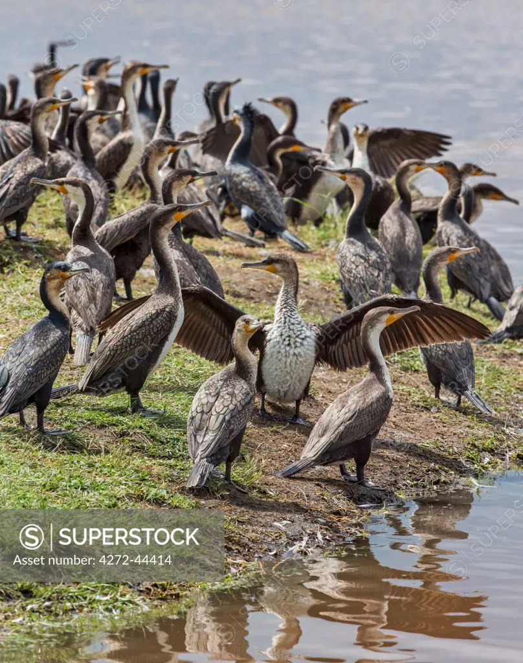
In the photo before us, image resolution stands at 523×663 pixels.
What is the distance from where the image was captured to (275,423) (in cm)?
1317

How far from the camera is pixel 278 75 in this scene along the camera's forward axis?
43.8m

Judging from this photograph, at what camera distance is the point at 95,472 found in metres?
10.4

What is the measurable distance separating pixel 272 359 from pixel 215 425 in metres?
2.72

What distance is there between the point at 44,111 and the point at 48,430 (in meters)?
9.08

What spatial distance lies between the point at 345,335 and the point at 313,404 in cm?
87

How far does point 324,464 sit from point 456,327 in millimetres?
2245

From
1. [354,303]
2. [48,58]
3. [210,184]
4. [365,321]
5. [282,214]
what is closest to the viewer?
[365,321]

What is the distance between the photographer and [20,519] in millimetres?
9055

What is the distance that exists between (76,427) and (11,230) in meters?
9.54

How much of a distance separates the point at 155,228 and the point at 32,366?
2.73 metres

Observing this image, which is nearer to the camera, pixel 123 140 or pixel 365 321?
pixel 365 321

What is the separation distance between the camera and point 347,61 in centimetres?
4778

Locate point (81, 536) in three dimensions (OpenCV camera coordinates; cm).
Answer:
(-85, 96, 906)

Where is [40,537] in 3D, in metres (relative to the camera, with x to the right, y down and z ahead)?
(-1.02, 0.95, 8.90)

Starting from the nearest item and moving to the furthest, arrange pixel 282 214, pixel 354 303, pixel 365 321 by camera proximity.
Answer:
1. pixel 365 321
2. pixel 354 303
3. pixel 282 214

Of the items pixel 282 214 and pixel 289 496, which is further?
pixel 282 214

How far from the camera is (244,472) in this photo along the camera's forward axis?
11109mm

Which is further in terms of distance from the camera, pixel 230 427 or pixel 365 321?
pixel 365 321

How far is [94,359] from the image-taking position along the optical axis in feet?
39.8

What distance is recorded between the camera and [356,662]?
25.4 ft

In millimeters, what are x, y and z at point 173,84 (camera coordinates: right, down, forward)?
(-1367, -3820, 29797)

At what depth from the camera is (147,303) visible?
41.4ft
